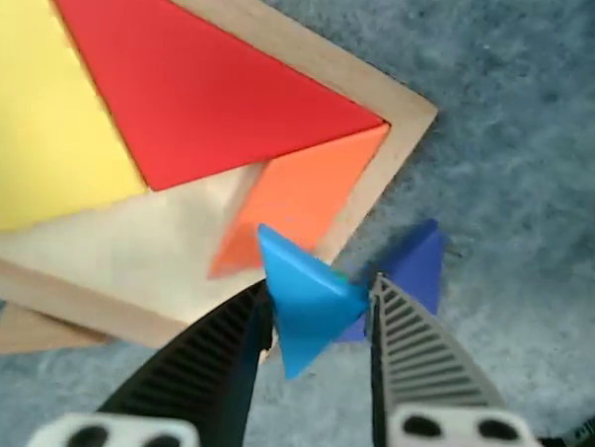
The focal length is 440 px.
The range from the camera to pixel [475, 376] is 0.08 m.
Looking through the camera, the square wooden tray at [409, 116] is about 0.12 m away.
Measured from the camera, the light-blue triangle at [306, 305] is 0.12 m away.
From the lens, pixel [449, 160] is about 0.14 m away.
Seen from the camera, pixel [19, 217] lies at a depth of 0.14 m.
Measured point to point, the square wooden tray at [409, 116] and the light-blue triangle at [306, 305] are 0.06 m apart.
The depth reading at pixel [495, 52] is 0.12 m.
